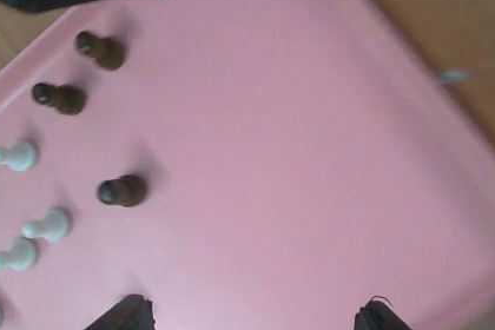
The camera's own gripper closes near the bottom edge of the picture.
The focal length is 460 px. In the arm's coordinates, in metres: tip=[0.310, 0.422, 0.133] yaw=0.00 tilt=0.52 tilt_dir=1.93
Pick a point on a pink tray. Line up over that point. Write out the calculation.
Pink tray: pixel (321, 182)
Spot straight below the gripper: (310, 245)
Offset right in the picture ≈ 0.005 m
Offset up in the picture ≈ 0.029 m
Picture right, in the arm's axes = (cos(yaw), sin(yaw)) = (cos(0.00), sin(0.00)) = (1.000, 0.000)
Picture up, in the arm's axes = (-sin(yaw), cos(yaw)) = (0.000, 1.000)
Move = offset right · picture right + offset up · picture up = 0.005 · (1.000, 0.000) + 0.029 · (0.000, 1.000) = (0.005, 0.029) m
Target = tip + move = (0.310, 0.422) + (0.005, 0.029) = (0.315, 0.451) m
Length of the move = √(0.005² + 0.029²) = 0.029 m
Lined up already (within 0.02 m)? 0.029 ≥ 0.02, so no
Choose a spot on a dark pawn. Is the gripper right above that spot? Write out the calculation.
Dark pawn: pixel (67, 99)
Spot straight below the gripper: (310, 245)
Offset right in the picture ≈ -0.116 m
Offset up in the picture ≈ 0.068 m
Picture right, in the arm's axes = (cos(yaw), sin(yaw)) = (cos(0.00), sin(0.00)) = (1.000, 0.000)
Picture up, in the arm's axes = (-sin(yaw), cos(yaw)) = (0.000, 1.000)
Move = offset right · picture right + offset up · picture up = -0.116 · (1.000, 0.000) + 0.068 · (0.000, 1.000) = (-0.116, 0.068) m
Target = tip + move = (0.310, 0.422) + (-0.116, 0.068) = (0.194, 0.490) m
Length of the move = √((-0.116)² + 0.068²) = 0.134 m
Lined up (within 0.02 m)? 0.134 ≥ 0.02, so no
